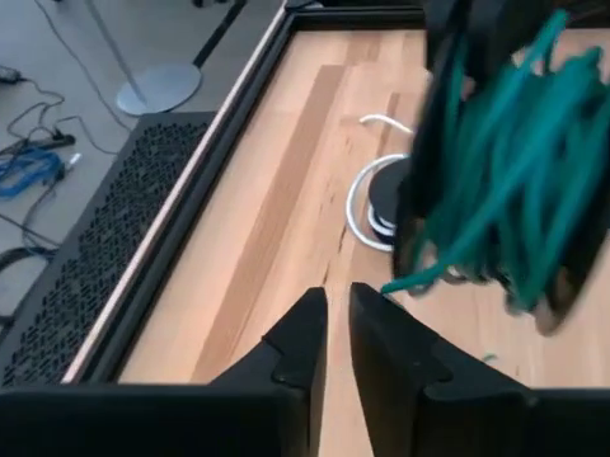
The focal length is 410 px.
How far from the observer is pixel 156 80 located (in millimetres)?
1878

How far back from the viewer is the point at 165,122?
759 mm

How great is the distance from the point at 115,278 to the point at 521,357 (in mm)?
505

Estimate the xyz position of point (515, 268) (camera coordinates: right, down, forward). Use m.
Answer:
(0.039, 0.007, 0.076)

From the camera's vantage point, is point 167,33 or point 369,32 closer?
point 369,32

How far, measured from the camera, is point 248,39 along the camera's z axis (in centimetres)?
200.0

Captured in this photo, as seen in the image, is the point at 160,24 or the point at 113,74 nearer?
the point at 113,74

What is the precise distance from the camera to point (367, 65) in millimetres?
458

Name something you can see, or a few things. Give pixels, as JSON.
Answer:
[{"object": "teal cord", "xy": [519, 151]}]

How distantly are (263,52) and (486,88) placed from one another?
440 mm

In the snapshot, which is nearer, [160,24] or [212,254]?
[212,254]

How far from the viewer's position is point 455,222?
80mm

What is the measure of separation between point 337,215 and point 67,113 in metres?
1.958

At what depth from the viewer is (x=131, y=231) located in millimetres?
613

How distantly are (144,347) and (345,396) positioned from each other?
148 millimetres

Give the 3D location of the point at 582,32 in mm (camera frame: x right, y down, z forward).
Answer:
(293, -207, 432)

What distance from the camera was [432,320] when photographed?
0.907ft

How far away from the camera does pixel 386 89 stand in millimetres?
427
